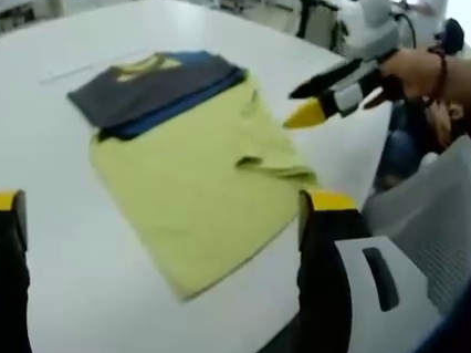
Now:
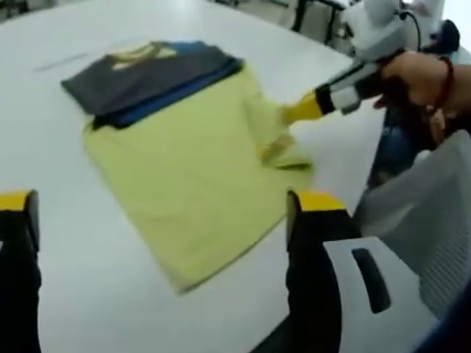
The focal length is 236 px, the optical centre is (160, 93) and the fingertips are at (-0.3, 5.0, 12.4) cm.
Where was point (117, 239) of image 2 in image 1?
[121, 249]
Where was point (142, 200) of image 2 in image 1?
[145, 212]
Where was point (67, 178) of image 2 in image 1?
[73, 190]
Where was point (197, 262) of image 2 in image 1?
[199, 271]
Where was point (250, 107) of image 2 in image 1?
[253, 117]
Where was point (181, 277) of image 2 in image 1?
[183, 285]
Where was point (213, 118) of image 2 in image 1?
[217, 129]
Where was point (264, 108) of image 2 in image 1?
[267, 118]
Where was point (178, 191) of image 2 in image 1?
[181, 203]
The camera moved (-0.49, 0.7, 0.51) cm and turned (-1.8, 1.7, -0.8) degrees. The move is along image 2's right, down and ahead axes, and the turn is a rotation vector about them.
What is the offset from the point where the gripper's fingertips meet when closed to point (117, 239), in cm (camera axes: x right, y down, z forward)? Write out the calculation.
Match in image 1: (121, 249)
Lens distortion: too large to triangulate
Estimated depth ≈ 19.0 cm
Right of the camera ≈ -4.1 cm
Down from the camera ≈ 13.8 cm
From the fingertips = (right, down, depth) − fingertips = (-4.1, 13.8, 19.0) − (-0.3, 5.0, 12.4) = (-3.8, 8.8, 6.6) cm
Between the fingers? no
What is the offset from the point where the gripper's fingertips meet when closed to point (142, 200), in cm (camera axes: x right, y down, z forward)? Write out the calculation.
Match in image 1: (145, 212)
Lens distortion: too large to triangulate
Estimated depth ≈ 22.8 cm
Right of the camera ≈ -1.9 cm
Down from the camera ≈ 11.2 cm
From the fingertips = (right, down, depth) − fingertips = (-1.9, 11.2, 22.8) − (-0.3, 5.0, 12.4) = (-1.6, 6.2, 10.4) cm
Between the fingers? no
